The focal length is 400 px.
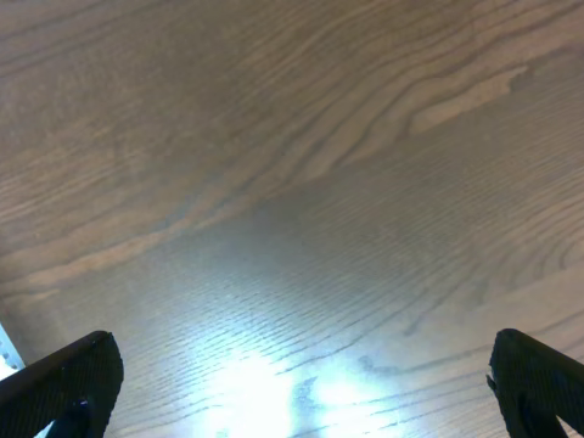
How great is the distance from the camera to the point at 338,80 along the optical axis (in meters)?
0.358

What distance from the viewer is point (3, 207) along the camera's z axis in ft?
1.221

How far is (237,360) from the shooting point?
0.391 m

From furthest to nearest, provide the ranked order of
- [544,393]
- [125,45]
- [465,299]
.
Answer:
[465,299], [125,45], [544,393]

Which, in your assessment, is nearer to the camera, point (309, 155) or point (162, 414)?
point (309, 155)

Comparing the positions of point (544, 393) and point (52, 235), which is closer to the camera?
point (544, 393)

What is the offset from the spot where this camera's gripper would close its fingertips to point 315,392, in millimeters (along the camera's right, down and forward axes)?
(23, 140, 301)

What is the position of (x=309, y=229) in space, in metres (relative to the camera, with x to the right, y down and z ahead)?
(0.017, 0.010, 0.375)

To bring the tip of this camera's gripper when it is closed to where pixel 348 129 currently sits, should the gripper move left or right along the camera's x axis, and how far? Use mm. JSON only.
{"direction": "right", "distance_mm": 51}

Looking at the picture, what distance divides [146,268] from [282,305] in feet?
0.445

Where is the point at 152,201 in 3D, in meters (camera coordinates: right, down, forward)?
(-0.130, -0.017, 0.371)

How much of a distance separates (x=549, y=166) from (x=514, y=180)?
36mm

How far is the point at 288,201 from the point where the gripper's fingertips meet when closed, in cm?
28.1

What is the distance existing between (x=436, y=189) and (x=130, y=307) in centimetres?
31.4

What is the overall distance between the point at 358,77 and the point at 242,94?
0.106m

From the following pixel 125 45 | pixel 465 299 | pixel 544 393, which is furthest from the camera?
pixel 465 299

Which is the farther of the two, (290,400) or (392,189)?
(290,400)

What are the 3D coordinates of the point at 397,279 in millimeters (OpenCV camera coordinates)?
(102, 58, 381)

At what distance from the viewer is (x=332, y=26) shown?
352mm

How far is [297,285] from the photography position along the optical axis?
0.382 meters

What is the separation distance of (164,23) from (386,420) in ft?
1.432

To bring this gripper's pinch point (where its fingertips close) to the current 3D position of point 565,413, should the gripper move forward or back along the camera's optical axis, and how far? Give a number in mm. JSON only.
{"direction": "back", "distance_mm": 26}

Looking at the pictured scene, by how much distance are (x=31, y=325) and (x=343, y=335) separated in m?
0.306

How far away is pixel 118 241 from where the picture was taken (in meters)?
0.376

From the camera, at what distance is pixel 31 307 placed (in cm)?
38.4

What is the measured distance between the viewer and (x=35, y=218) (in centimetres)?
37.3

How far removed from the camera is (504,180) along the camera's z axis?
36.9cm
